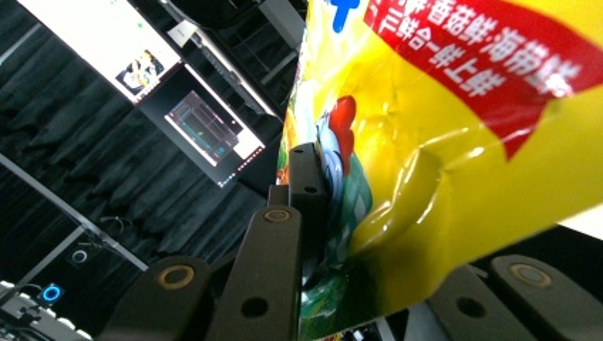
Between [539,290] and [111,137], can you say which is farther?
[111,137]

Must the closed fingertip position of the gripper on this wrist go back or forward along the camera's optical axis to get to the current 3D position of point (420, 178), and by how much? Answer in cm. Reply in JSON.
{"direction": "back", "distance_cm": 4.9}

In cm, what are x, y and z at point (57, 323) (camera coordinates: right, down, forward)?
(-161.7, 101.6, 203.7)

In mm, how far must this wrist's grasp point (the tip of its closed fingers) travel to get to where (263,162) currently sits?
1777

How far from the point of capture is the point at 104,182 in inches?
83.90

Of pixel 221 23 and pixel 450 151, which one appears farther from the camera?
pixel 221 23

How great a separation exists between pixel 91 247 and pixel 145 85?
50.60 inches

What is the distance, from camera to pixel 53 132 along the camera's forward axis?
2.031 meters

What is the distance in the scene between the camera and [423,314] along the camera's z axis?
59mm

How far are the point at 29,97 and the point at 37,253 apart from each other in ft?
3.484

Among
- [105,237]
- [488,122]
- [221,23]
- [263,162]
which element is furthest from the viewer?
[105,237]

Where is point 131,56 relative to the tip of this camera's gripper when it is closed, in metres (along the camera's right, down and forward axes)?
(-0.906, -0.608, 1.511)

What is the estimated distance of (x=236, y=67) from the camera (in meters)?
1.260

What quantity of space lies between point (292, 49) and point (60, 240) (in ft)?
6.712

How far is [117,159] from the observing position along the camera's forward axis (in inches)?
83.24

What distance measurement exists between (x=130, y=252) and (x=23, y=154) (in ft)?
3.102

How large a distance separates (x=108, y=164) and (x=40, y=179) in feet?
1.480

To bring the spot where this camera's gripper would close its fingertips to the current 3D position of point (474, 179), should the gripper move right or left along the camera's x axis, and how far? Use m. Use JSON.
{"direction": "right", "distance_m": 0.021}

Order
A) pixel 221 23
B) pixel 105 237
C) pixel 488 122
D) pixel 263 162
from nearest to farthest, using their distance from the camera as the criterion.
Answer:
pixel 488 122 → pixel 221 23 → pixel 263 162 → pixel 105 237

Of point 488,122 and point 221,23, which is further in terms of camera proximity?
point 221,23

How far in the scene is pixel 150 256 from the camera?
7.482ft

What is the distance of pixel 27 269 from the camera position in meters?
2.128

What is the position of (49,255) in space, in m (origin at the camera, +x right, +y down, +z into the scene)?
(-1.755, 0.590, 2.135)

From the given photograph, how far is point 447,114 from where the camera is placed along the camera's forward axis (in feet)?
0.198

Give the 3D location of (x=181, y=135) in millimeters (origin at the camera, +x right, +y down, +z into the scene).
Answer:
(-691, -202, 1782)

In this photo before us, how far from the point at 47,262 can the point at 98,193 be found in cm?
59.2

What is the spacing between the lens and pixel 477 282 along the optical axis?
0.203ft
